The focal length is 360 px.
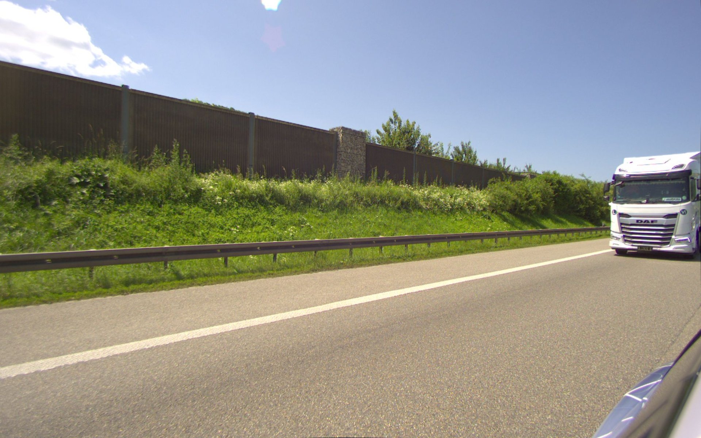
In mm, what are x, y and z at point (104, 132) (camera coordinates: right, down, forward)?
(-8445, -2765, 12662)

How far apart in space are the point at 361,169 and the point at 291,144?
4.67 m

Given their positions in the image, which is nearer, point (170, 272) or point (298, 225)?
point (170, 272)

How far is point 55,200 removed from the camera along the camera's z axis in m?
9.88

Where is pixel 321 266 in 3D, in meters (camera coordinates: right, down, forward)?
(-0.65, 1.33, 9.68)

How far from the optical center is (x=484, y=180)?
3143cm

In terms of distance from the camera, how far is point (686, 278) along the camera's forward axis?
8.69m

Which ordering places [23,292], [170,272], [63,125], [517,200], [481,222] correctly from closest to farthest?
[23,292], [170,272], [63,125], [481,222], [517,200]

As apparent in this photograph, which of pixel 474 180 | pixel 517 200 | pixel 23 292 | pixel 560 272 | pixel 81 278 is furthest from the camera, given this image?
pixel 474 180

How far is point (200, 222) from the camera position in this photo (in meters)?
11.6

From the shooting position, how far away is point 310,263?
962 cm

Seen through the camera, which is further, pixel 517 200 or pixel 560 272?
pixel 517 200

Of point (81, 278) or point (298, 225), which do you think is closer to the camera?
point (81, 278)

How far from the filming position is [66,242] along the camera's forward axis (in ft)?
30.0

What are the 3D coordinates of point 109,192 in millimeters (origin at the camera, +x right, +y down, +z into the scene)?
(-7009, -646, 10756)

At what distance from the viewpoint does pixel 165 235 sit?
34.8 ft

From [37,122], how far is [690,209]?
2204 centimetres

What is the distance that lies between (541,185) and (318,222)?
952 inches

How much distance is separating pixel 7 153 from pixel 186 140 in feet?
18.0

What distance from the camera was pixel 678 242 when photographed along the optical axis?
12.8m

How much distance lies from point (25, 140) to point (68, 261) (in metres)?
7.62

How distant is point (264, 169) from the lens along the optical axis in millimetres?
16946

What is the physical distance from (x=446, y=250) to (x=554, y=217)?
887 inches
